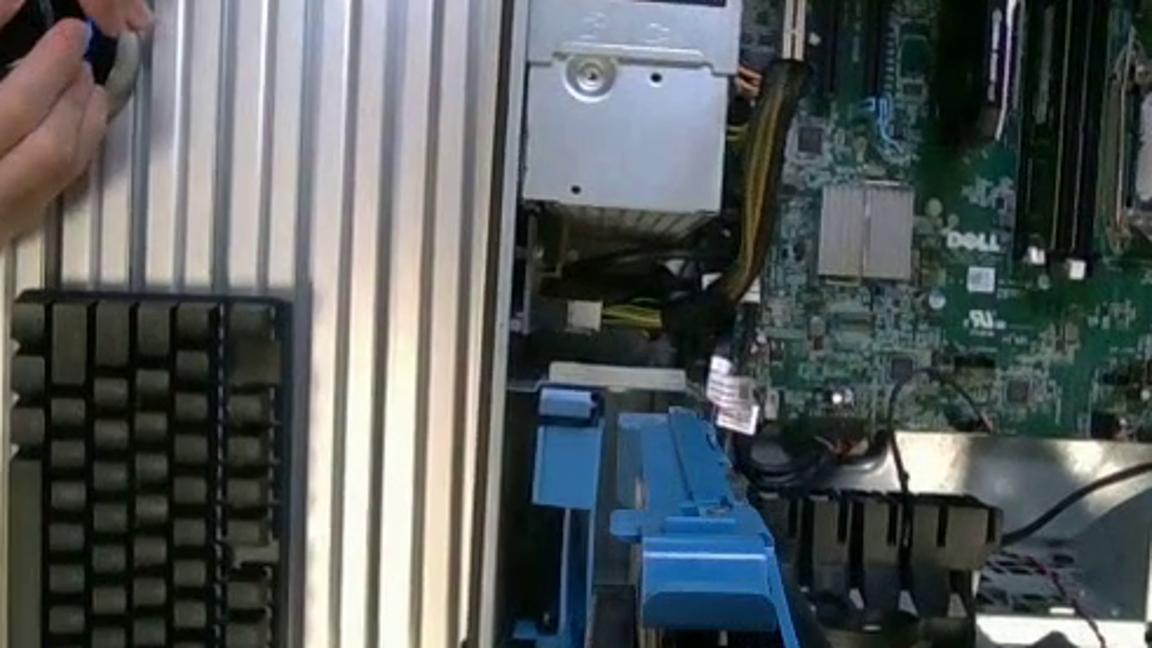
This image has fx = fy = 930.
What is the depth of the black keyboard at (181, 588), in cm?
41.3
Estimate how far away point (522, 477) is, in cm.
32.3
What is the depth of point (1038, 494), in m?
0.462
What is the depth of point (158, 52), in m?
0.449
